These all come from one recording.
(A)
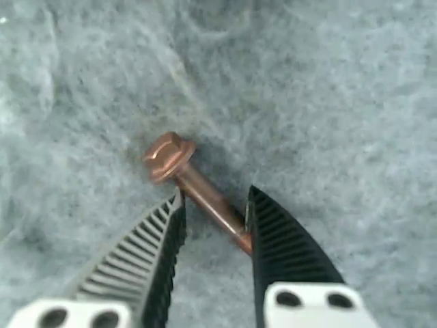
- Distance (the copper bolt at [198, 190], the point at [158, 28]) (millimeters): 57
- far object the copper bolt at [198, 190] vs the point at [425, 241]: point at [425, 241]
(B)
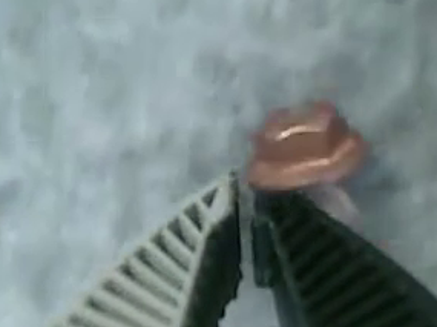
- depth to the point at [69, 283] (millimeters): 120
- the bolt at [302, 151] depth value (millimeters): 104
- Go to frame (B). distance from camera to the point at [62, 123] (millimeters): 115
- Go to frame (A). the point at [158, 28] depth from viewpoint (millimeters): 105
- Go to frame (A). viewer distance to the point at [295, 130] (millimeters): 116
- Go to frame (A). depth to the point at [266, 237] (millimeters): 97
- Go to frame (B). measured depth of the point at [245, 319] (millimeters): 121
